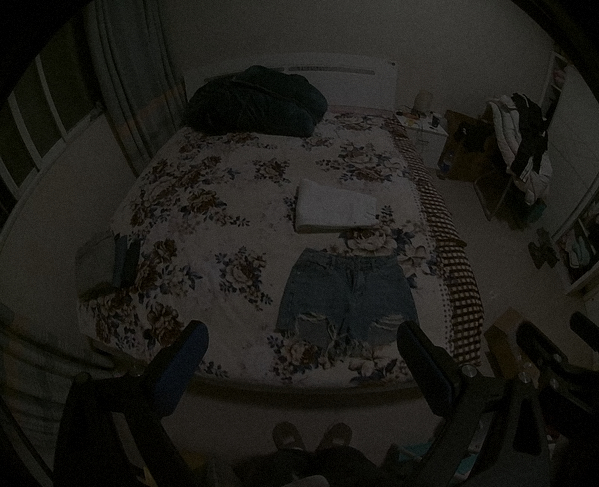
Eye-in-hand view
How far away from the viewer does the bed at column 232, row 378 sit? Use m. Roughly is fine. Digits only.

0.65

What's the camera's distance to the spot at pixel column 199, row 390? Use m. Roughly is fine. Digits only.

0.97

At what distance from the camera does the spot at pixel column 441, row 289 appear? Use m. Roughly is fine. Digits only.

0.74

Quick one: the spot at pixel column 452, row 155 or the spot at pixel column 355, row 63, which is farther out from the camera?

spot at pixel column 452, row 155

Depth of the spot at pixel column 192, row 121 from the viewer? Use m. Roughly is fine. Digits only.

1.42

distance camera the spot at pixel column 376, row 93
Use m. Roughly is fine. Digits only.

1.57

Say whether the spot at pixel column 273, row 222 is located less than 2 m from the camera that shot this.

Yes

